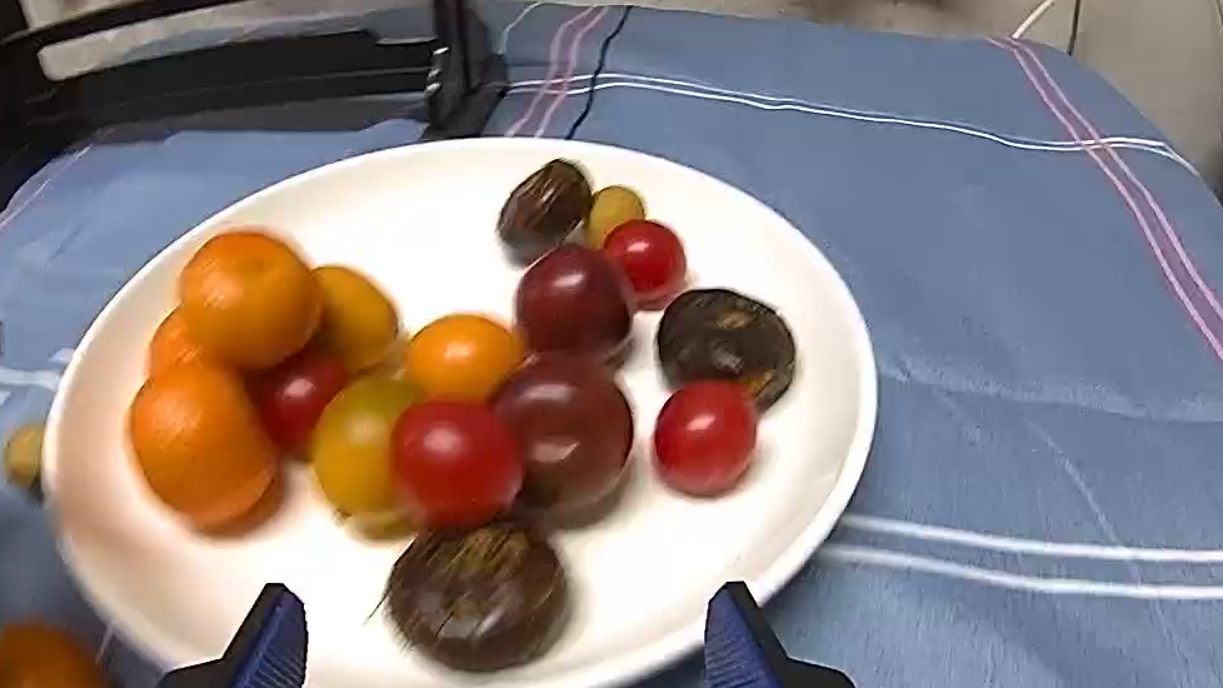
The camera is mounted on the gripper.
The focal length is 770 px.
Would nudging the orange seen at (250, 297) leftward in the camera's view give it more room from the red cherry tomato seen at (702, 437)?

yes

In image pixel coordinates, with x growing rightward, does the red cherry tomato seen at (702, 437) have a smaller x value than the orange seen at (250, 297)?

no

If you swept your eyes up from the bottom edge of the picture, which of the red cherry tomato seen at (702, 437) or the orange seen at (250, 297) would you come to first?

the red cherry tomato

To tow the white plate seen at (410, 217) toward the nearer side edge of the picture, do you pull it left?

yes

